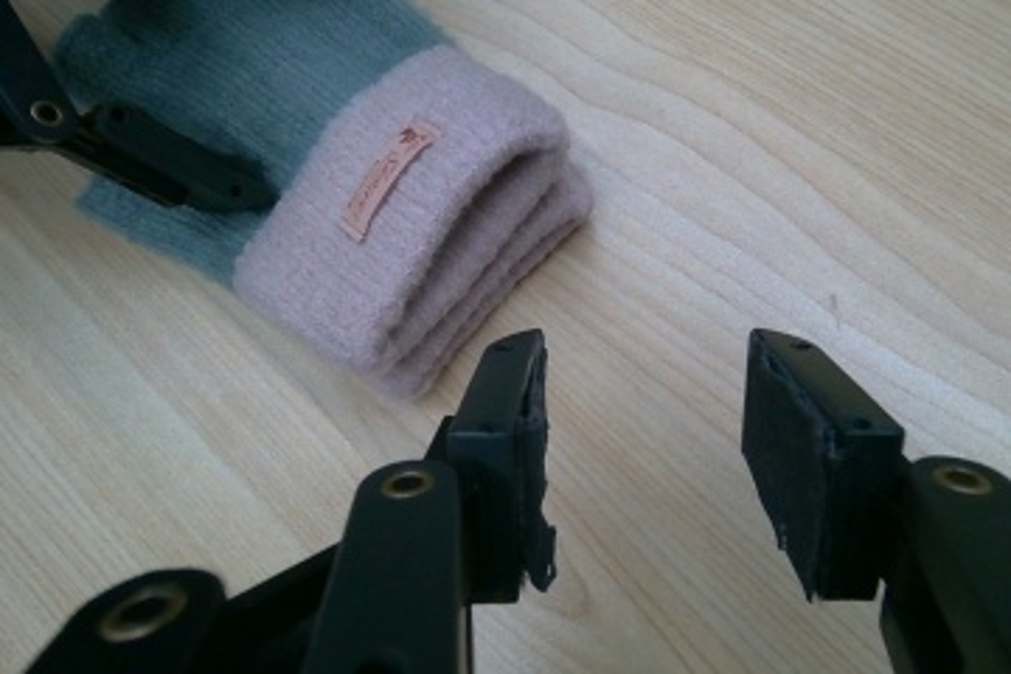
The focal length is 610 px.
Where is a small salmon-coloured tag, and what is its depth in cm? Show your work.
Pixel: (414, 139)
Edges: (346, 230), (425, 124)
Size in pixels = √((425 − 346)² + (230 − 124)²) = 132 px
True size ≈ 3.1 cm
Distance from the camera = focal length × true size / size in pixels = 610 × 3.1 / 132 = 14.3 cm
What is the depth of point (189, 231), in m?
0.172
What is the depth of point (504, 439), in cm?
7.2
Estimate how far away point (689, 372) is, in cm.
16.2
